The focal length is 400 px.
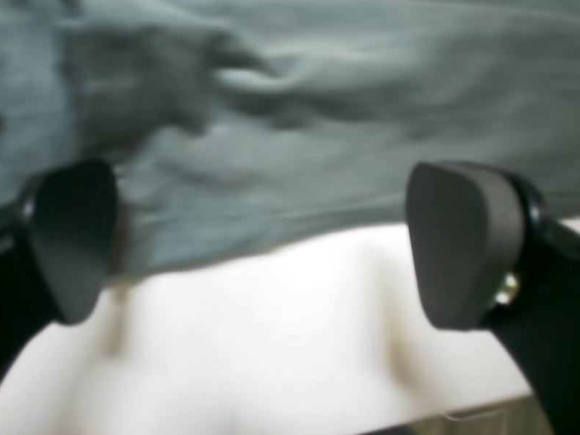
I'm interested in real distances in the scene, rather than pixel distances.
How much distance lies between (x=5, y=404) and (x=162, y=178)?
3.84 inches

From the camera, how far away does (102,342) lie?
136 mm

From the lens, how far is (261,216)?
4.94 inches

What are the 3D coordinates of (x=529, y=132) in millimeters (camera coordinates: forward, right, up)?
(153, 89, 32)

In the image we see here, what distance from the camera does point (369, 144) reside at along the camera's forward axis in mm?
135

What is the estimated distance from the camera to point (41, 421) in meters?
0.133

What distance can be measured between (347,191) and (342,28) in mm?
53

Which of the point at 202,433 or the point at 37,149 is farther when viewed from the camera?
the point at 202,433

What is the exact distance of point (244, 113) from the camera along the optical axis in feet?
0.401

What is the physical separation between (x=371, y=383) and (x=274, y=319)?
0.168 feet

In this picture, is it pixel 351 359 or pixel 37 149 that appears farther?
pixel 351 359

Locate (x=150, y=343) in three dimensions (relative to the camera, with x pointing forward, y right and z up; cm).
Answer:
(14.1, -5.1, -4.5)

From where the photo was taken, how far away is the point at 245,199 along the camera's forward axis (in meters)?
0.124

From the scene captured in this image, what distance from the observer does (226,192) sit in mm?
122

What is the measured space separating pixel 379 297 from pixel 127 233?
0.330 feet

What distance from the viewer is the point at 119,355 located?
0.138 meters

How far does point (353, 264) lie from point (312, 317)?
26 millimetres

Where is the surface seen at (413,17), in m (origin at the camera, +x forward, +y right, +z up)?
(0.136, 0.042, 0.068)

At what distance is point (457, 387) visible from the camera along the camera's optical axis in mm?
178

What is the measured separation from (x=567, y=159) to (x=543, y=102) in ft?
0.079
